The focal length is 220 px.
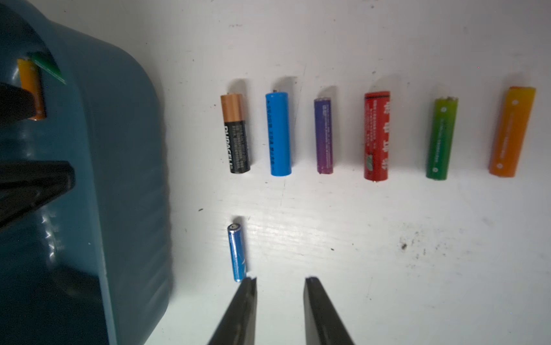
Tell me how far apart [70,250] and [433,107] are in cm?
31.9

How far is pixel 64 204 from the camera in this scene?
0.198m

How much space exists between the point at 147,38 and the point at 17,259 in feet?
0.682

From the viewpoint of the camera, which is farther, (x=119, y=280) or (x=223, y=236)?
(x=223, y=236)

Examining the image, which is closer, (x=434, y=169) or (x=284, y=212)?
(x=434, y=169)

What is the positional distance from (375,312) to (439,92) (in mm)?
145

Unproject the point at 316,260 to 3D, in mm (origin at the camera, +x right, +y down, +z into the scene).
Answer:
(30, 60, 163)

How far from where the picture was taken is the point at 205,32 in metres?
0.138

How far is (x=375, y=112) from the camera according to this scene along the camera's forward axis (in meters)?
0.119

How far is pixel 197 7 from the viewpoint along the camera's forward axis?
13.5cm

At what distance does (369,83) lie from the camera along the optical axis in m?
0.126

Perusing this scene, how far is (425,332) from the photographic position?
160 mm

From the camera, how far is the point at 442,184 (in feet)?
0.434

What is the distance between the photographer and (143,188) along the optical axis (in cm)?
14.6

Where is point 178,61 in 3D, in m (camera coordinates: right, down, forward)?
(-0.066, -0.070, 0.146)

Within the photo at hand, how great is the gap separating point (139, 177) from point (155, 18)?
0.323 feet

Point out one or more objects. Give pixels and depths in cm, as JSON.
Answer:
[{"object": "small blue battery", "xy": [236, 251], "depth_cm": 16.6}]

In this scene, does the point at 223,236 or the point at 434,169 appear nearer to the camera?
the point at 434,169
